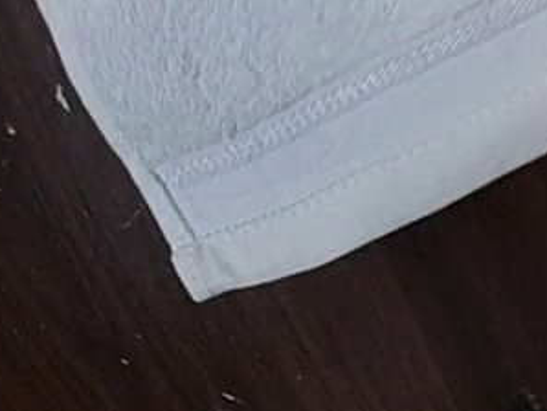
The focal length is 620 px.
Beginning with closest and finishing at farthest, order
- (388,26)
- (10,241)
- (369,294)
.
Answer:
1. (388,26)
2. (369,294)
3. (10,241)

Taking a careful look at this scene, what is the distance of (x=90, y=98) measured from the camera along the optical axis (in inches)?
5.52

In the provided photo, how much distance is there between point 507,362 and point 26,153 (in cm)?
12.9

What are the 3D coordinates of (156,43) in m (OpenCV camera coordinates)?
(-0.026, -0.034, 0.130)

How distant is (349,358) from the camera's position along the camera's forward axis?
0.149 m

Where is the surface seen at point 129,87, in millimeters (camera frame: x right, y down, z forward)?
(-33, -26, 136)

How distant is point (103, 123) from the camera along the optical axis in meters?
0.142

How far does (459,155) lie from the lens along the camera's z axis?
0.397 feet

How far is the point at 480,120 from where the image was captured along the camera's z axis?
0.117m

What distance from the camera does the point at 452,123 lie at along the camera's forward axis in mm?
119

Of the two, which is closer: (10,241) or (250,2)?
(250,2)

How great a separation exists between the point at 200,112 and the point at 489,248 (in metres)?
0.068

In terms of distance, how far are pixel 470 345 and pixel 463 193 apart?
3.9cm

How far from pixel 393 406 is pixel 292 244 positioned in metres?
0.051

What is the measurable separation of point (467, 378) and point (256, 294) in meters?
0.055

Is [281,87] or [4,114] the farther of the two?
[4,114]

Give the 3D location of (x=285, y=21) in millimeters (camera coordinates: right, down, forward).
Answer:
(2, -36, 120)

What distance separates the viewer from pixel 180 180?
0.142 metres

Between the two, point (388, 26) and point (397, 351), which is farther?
point (397, 351)

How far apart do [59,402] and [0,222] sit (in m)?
0.064

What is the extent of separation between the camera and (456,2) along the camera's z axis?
0.109 meters

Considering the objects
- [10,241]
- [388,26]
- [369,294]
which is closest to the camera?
[388,26]

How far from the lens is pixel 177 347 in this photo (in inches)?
6.44
